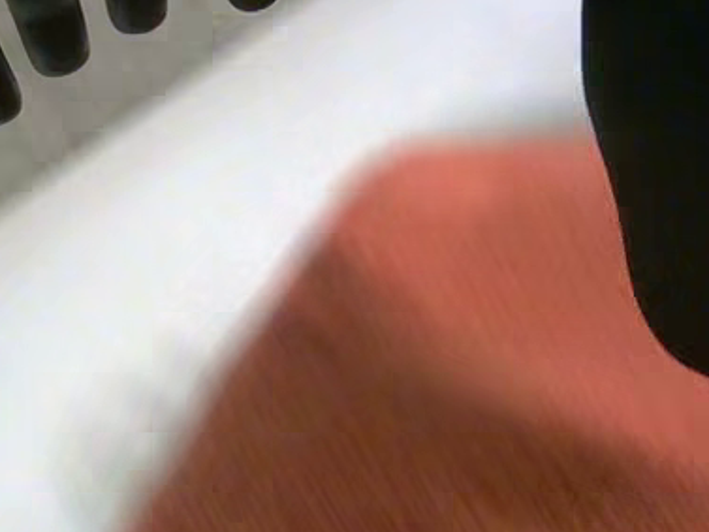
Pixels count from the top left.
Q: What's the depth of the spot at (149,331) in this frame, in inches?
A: 13.4 in
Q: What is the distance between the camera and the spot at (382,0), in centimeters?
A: 63.9 cm
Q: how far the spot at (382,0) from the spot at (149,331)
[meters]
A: 0.410 m
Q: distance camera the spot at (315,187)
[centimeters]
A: 39.3 cm
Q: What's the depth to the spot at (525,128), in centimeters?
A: 35.3 cm
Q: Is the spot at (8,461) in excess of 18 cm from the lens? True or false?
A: true
